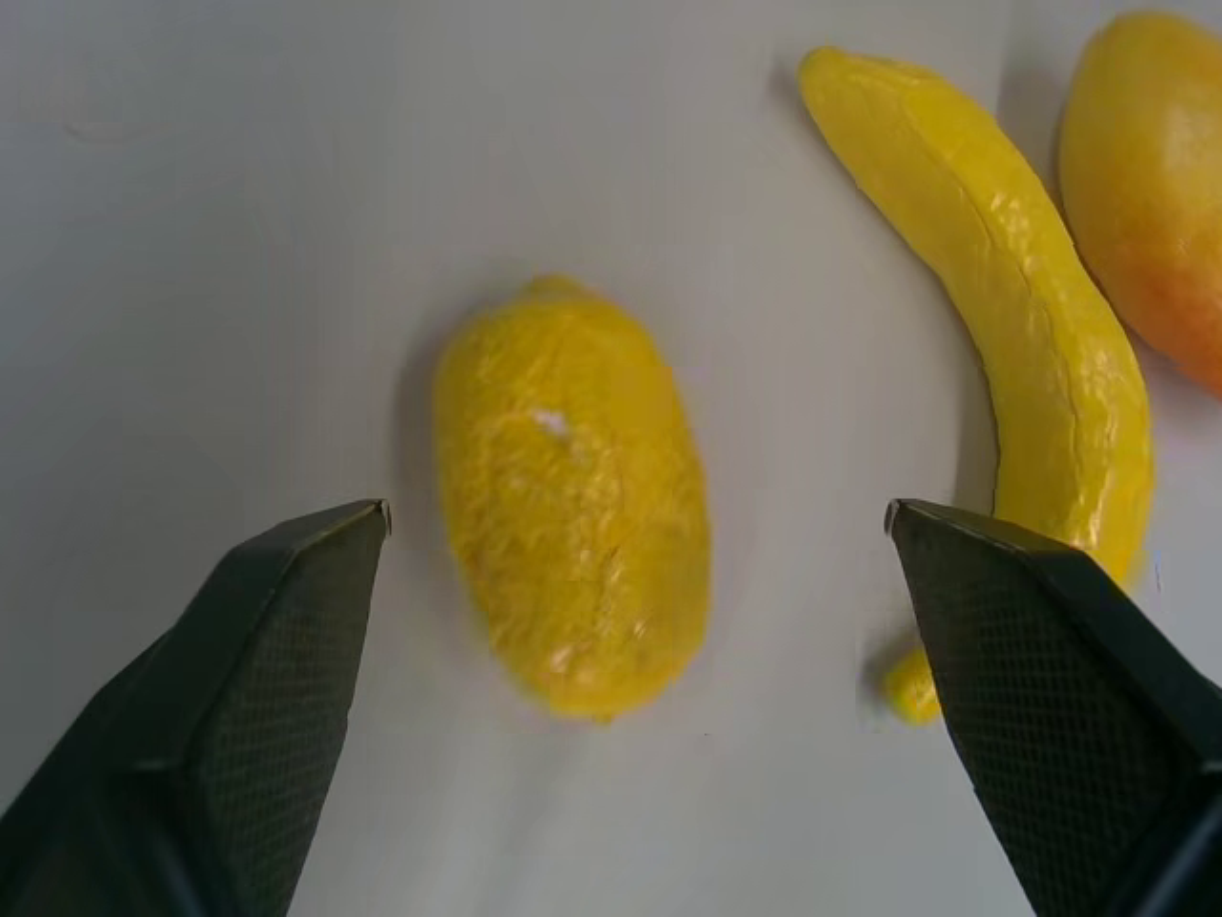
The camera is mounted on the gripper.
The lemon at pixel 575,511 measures 4.4 centimetres across.
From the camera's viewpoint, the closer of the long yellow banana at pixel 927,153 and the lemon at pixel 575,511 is the lemon.
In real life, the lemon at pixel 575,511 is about 6.9 centimetres long.
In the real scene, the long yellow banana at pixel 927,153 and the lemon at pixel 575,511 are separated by 12.2 centimetres, point to point.
